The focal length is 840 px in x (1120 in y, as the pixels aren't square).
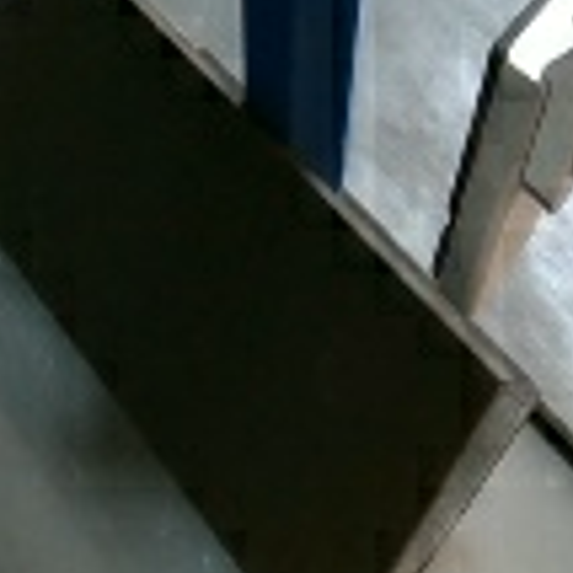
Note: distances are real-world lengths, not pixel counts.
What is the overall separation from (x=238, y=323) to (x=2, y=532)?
5.0cm

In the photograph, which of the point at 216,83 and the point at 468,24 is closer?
the point at 216,83

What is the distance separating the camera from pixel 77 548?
125 mm

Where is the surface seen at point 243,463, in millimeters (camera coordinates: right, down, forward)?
(-8, 23, 149)

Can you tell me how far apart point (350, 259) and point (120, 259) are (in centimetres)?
4.7

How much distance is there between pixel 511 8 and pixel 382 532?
0.358m

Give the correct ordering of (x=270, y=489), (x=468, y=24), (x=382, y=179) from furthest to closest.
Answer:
(x=468, y=24), (x=382, y=179), (x=270, y=489)

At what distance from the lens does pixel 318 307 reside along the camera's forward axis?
143 millimetres

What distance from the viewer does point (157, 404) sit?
0.157 m

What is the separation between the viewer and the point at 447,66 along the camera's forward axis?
43.1 centimetres

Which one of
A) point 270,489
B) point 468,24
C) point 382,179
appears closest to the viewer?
point 270,489

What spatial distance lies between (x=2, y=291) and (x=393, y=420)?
78 millimetres

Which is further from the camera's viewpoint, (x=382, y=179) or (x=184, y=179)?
(x=382, y=179)

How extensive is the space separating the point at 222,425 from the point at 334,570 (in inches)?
1.07

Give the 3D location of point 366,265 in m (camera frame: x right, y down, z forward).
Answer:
(0.013, -0.003, 0.139)

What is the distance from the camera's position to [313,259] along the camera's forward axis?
144 millimetres

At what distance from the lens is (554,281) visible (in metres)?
0.381

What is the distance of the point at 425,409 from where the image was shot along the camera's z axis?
0.136m

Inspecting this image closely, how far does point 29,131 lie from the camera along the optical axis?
170 mm

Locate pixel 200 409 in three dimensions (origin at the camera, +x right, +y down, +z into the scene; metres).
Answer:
(-0.016, 0.017, 0.153)

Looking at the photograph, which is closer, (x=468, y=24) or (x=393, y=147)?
(x=393, y=147)

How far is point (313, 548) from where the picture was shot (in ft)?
0.473

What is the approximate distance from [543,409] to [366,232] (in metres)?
0.240
